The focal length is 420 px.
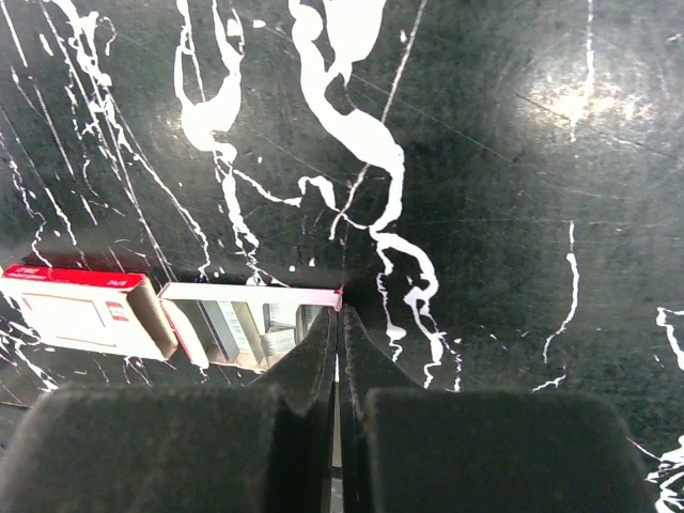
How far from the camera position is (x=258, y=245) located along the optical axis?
0.469 ft

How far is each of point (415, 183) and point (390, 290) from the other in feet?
0.130

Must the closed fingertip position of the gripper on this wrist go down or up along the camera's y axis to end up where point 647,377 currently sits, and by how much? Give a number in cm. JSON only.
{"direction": "down", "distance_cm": 1.8}

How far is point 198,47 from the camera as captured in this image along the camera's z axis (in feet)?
0.357

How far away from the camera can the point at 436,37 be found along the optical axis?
0.094 m

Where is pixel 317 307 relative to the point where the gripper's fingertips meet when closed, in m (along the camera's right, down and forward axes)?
(-0.007, -0.003, -0.001)

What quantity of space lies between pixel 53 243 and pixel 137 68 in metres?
0.093

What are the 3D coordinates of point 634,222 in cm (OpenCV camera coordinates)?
(7.5, -1.0, 10.7)

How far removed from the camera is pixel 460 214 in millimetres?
118

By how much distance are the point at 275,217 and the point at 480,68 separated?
0.073m

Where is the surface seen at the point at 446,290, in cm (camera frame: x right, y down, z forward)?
(3.3, 0.9, 13.4)

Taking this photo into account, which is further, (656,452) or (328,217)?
(656,452)

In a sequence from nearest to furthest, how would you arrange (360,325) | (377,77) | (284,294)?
(377,77)
(360,325)
(284,294)

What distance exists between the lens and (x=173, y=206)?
0.143 m

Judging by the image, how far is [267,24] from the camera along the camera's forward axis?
10.1 centimetres

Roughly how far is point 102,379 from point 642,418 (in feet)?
0.825

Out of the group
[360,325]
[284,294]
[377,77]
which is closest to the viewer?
[377,77]

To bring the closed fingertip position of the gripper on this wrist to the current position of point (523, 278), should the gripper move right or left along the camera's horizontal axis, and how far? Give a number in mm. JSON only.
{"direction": "right", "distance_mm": 55}

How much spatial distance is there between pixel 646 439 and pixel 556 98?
0.131 m

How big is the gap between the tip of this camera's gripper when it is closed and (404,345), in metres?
0.027

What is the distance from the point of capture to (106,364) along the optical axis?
0.710 feet

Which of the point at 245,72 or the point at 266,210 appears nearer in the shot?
the point at 245,72

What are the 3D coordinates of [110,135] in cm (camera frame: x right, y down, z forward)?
(-7.4, -4.0, 13.2)

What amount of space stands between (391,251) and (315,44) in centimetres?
6.2

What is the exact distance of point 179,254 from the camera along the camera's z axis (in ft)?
0.510

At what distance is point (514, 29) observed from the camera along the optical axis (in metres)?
0.089
